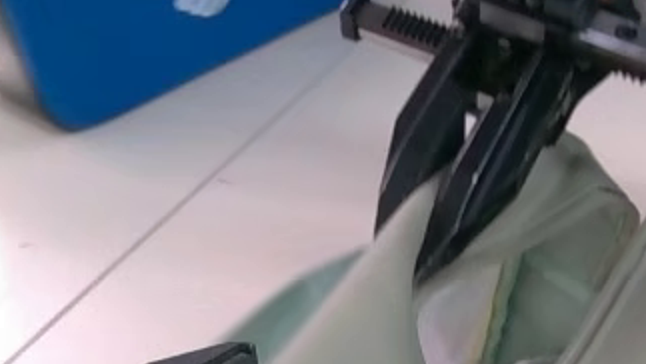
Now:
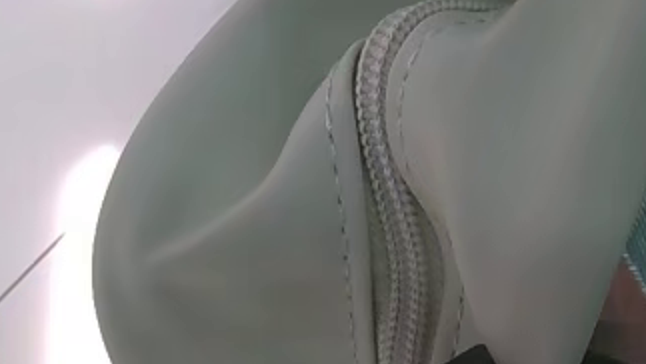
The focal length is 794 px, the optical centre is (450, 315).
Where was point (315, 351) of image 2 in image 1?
out of view
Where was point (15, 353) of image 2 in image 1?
out of view
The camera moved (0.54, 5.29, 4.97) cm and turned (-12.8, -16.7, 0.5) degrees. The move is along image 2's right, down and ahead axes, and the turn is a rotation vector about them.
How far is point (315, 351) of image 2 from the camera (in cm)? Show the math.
Match in image 1: out of view, so can't triangulate
Depth ≈ 11.1 cm
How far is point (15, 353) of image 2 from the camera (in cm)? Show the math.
Match in image 1: out of view, so can't triangulate
Depth ≈ 29.2 cm
